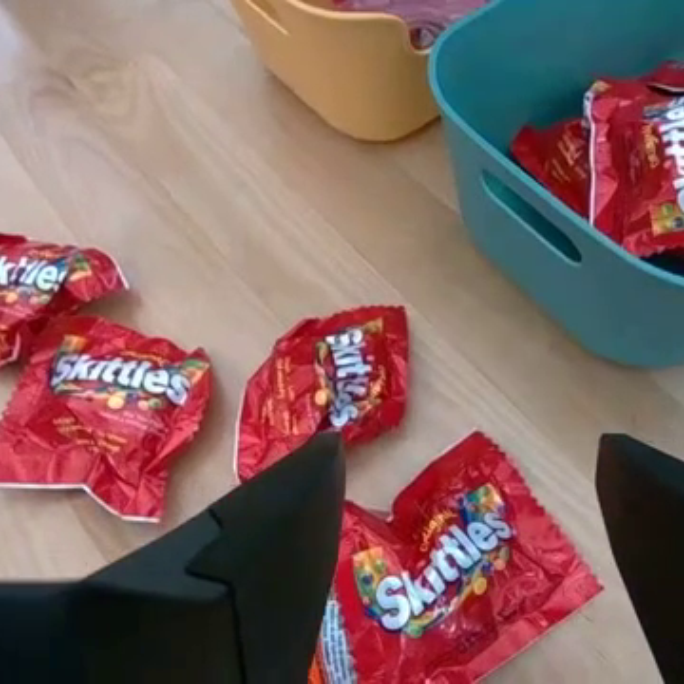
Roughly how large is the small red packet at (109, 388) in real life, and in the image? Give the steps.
Real span ≈ 6.4 cm
Opposite edges: (79, 486), (128, 329)
Span in the image = √((128 − 79)² + (486 − 329)²) = 164 px
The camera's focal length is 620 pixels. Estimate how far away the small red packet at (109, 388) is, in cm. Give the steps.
Depth = focal length × real span ÷ span in the image = 620 × 6.4 ÷ 164 = 24.2 cm
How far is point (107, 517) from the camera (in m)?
0.222
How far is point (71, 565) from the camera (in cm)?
21.5
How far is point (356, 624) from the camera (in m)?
0.182
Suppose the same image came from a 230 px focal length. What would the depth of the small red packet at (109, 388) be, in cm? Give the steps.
Depth = focal length × real span ÷ span in the image = 230 × 6.4 ÷ 164 = 9.0 cm
